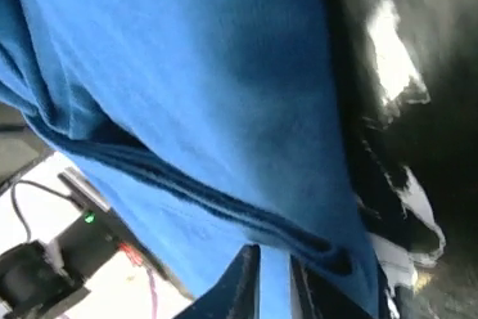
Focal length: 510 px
Q1. The gripper tips — how far from the layered blue hem at (x=248, y=130)? Tell me briefly.
A1. Measured from the fingertips, the layered blue hem at (x=248, y=130) is 2.3 in away.

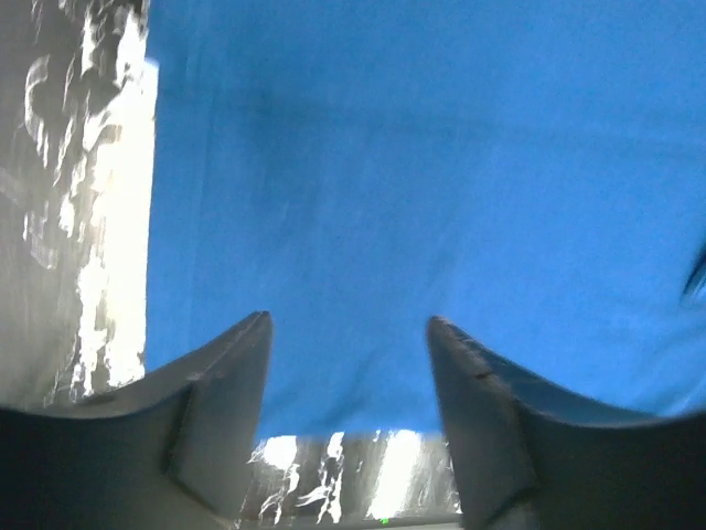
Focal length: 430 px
Q2. The gripper tips — how far from the blue cloth at (x=419, y=166)? Tell me briefly.
A2. Measured from the fingertips, the blue cloth at (x=419, y=166) is 5.2 in away.

